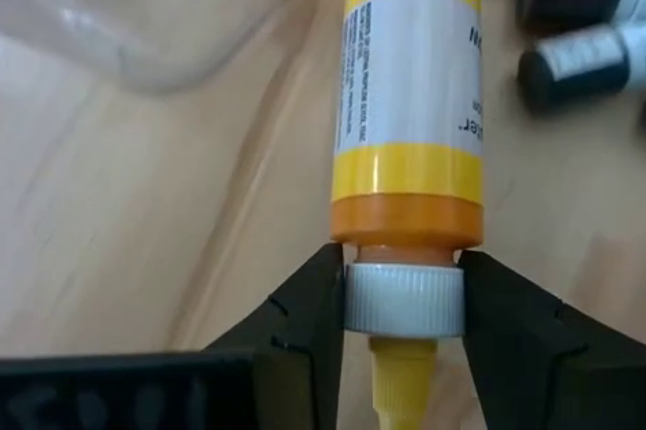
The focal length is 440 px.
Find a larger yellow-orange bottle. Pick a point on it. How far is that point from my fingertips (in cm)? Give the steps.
Where the fingertips would meet: pixel (406, 266), depth ≈ 11.0 cm
Larger yellow-orange bottle: pixel (409, 135), depth ≈ 9.3 cm
Forward = object depth − fingertip depth = 9.3 − 11.0 = -1.7 cm
Right of the fingertips ≈ -0.1 cm
Down from the fingertips ≈ -3.0 cm
Total distance = √(forward² + right² + down²) = √((-1.7)² + (-0.1)² + (-3.0)²) = 3.4 cm
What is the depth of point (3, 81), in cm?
13.5
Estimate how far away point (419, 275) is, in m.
0.088
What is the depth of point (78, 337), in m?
0.126
